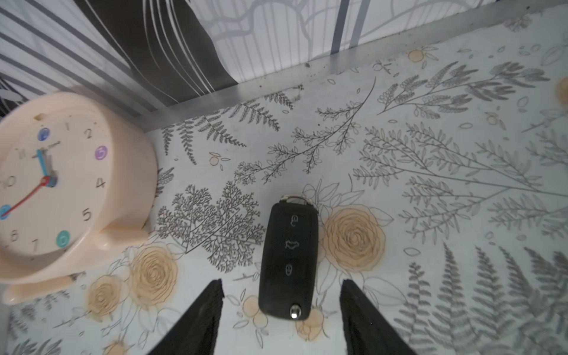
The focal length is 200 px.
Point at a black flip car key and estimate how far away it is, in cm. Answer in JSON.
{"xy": [289, 260], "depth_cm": 12.0}
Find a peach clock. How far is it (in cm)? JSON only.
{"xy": [62, 184], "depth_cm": 14.2}
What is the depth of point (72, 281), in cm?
15.4
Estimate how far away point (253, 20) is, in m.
0.147
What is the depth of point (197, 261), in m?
0.145
